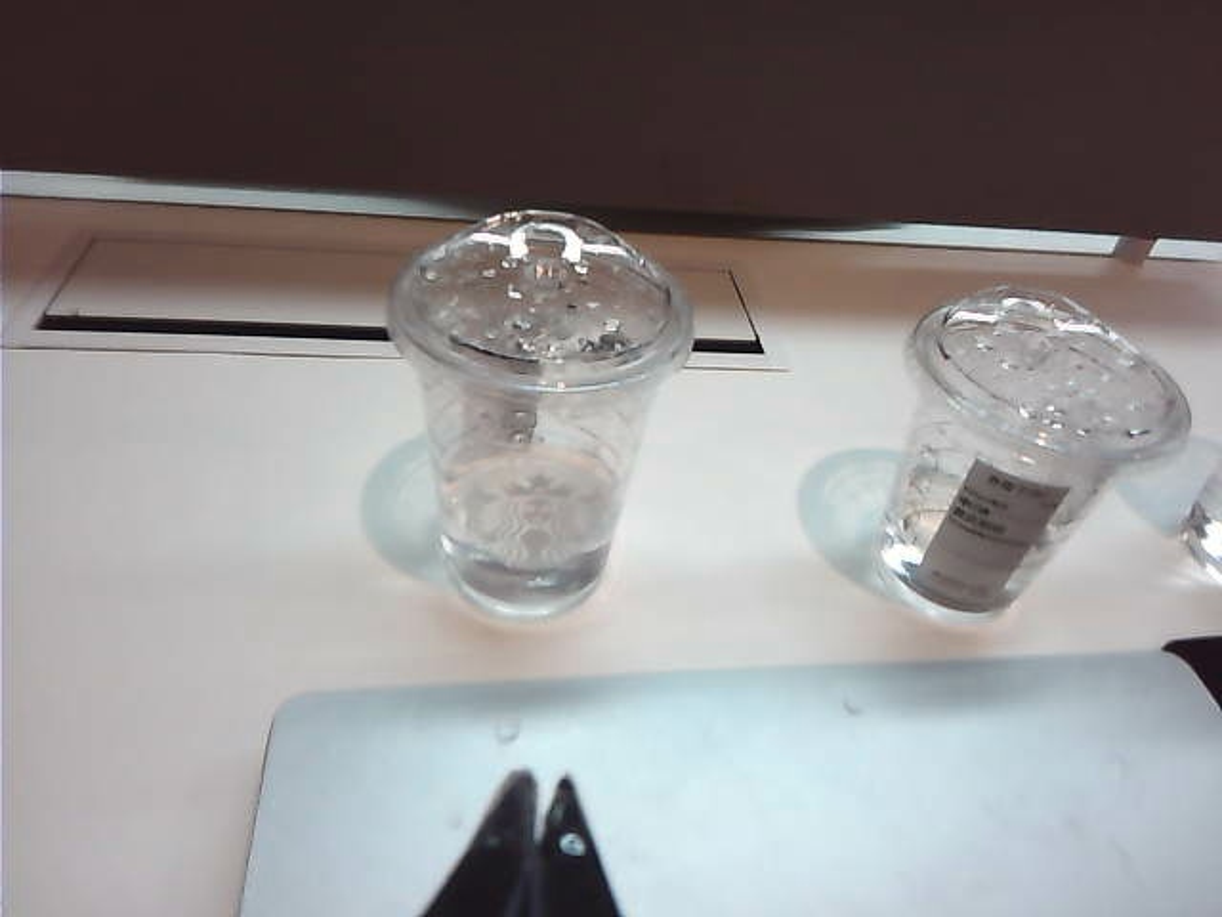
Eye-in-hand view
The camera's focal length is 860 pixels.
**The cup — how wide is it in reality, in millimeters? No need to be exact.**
About 82 mm.

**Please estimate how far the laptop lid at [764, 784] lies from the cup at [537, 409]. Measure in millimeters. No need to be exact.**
My estimate is 135 mm.

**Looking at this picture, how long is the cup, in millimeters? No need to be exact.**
I'd say 137 mm.

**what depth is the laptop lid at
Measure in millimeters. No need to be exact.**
It's 269 mm away.

